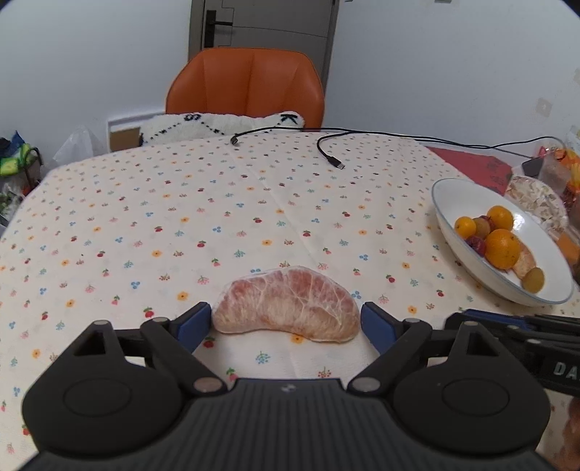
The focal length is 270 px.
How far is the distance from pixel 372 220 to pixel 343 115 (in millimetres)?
1447

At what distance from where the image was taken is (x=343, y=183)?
0.316m

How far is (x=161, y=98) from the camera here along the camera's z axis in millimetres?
1252

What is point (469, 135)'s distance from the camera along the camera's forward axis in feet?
2.563

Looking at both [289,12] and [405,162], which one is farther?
[289,12]

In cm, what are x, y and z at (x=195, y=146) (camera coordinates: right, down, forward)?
(-13.7, -14.3, 36.7)

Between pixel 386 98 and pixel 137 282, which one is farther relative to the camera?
pixel 386 98

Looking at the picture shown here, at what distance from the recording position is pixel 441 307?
18.2cm

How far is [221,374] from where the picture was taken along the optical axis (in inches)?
5.20

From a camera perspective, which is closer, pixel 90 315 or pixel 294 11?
pixel 90 315

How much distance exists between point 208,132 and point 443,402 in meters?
0.747

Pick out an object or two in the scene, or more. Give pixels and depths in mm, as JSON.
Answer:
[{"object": "white fuzzy cushion", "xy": [217, 125], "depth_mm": 677}, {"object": "grey door", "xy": [264, 21], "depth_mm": 1156}, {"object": "dark lever handle", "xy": [214, 24], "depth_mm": 1067}, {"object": "red mat", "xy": [471, 163], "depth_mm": 523}, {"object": "cream tablecloth", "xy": [152, 202], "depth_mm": 246}, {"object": "orange upholstered chair", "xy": [246, 83], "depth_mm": 734}]

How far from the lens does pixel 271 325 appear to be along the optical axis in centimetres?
15.4

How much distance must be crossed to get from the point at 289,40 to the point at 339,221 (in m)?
1.574

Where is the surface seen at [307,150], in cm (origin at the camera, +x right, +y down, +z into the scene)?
(2.9, -13.8, 38.8)

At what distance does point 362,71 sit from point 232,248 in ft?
4.736

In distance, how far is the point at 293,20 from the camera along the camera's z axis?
1.198m

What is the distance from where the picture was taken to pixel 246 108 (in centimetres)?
77.1
